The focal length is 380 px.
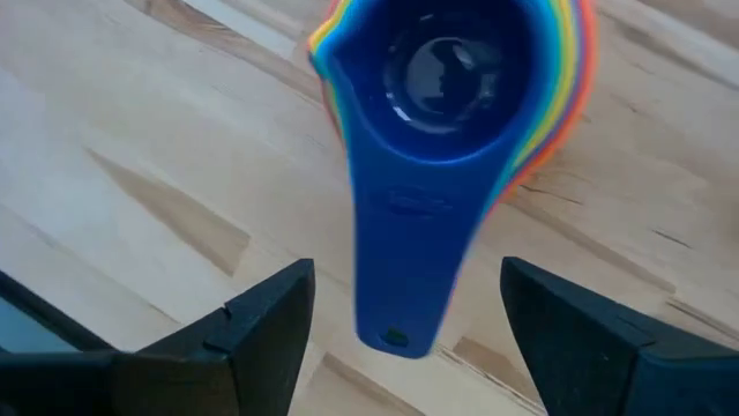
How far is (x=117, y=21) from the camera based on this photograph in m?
0.202

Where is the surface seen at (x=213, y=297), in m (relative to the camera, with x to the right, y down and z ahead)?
(-0.101, 0.054, 0.230)

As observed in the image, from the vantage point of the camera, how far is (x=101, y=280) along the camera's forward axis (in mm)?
249

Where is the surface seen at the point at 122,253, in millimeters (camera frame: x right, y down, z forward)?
(-164, 28, 239)

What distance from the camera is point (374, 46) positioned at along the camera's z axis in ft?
0.374

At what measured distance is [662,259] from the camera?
0.168 m

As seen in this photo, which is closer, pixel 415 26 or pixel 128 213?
pixel 415 26

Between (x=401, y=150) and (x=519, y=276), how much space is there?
0.047m

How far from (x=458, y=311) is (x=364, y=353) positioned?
61 millimetres

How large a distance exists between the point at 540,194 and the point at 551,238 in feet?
0.071

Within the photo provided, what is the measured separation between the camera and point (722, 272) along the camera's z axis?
16.3cm

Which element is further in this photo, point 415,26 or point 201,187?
point 201,187

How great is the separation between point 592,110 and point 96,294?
0.314m

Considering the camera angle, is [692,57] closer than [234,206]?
Yes

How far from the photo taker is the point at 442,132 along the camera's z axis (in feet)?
0.384

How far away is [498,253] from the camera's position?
18.4cm

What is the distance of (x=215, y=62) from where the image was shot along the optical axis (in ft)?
0.638

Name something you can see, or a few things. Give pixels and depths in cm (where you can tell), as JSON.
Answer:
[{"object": "blue cup", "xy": [445, 69]}, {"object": "blue handle", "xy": [410, 266], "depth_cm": 12.2}]
